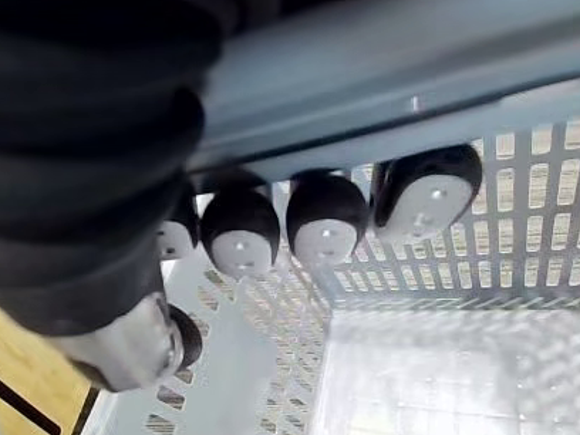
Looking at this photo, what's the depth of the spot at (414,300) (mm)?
349 mm
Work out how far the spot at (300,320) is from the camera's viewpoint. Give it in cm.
33.1 cm
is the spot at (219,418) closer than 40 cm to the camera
yes
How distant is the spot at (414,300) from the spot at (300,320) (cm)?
9.3 cm
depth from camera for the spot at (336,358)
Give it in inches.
14.1 in
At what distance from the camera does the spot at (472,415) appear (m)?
0.302 m
